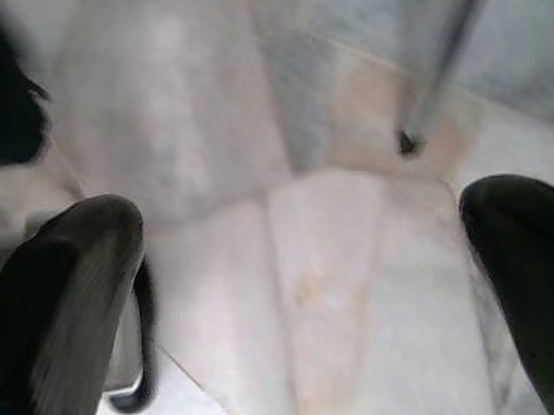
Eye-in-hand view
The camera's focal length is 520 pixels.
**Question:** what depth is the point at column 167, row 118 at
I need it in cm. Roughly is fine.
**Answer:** about 58 cm

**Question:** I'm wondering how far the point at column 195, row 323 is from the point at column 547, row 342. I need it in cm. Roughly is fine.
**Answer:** about 53 cm

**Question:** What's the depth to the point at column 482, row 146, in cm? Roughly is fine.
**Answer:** about 62 cm

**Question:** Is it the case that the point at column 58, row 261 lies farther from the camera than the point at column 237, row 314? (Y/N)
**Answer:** N

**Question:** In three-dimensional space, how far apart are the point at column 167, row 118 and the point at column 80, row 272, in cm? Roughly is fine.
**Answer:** about 53 cm

